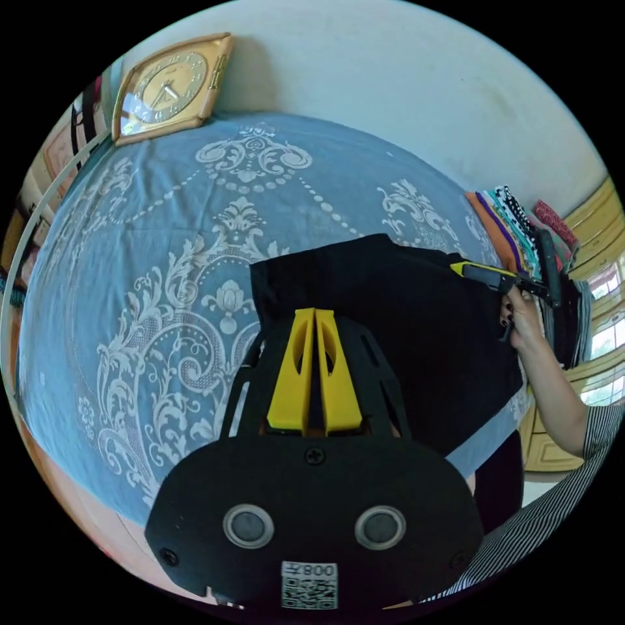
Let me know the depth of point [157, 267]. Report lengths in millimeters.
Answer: 247 mm, roughly.
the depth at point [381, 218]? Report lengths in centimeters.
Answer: 41.4 cm.
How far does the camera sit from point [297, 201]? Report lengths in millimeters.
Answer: It's roughly 357 mm from the lens.
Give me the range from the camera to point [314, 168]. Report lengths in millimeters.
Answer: 406 mm from the camera.
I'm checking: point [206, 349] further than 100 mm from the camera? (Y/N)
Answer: Y
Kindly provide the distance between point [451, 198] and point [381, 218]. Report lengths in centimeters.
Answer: Approximately 62.8 cm.
